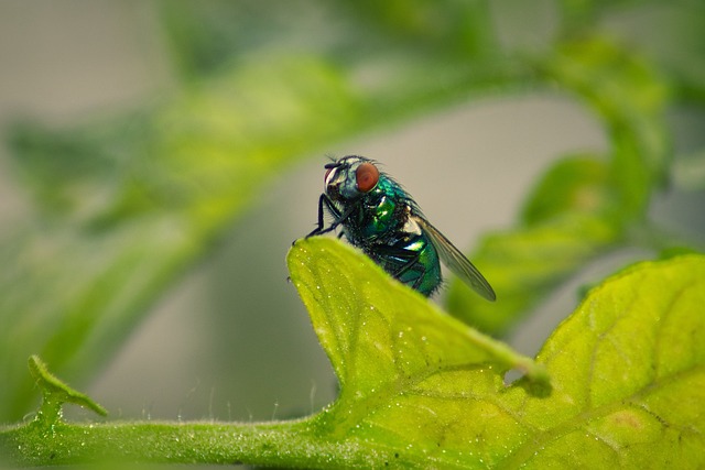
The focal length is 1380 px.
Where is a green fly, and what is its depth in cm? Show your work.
Position in the image: (390, 228)
Opposite edges: (326, 175), (494, 298)
Size in pixels = √((494 − 326)² + (298 − 175)²) = 208 px
Physical size ≈ 1.0 cm
Distance = focal length × physical size / size in pixels = 1380 × 1.0 / 208 = 6.6 cm
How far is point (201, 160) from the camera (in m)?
0.080
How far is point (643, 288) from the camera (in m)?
0.049
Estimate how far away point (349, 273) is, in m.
0.049
